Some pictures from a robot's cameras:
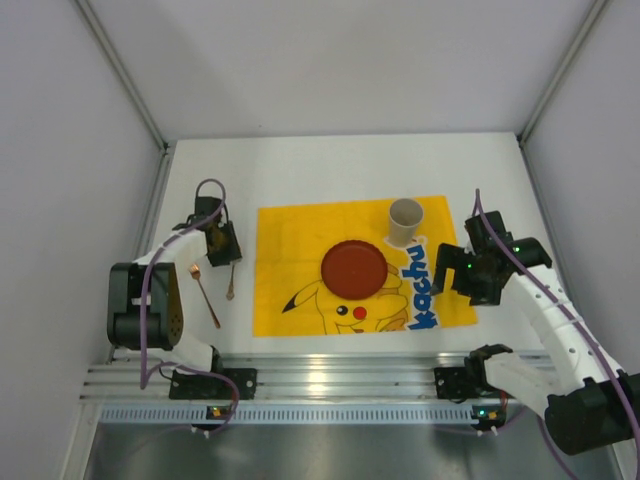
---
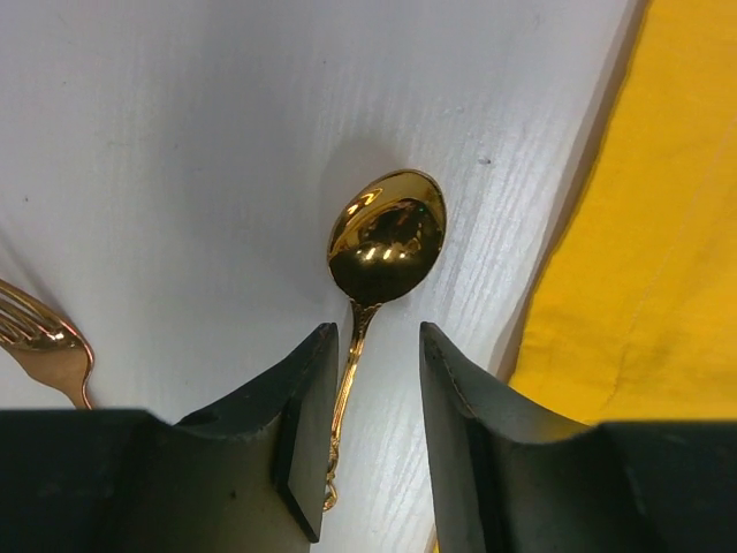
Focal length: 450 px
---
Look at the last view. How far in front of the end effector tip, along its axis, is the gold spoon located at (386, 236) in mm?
13 millimetres
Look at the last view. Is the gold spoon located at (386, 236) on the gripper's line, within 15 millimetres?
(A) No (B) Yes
(A) No
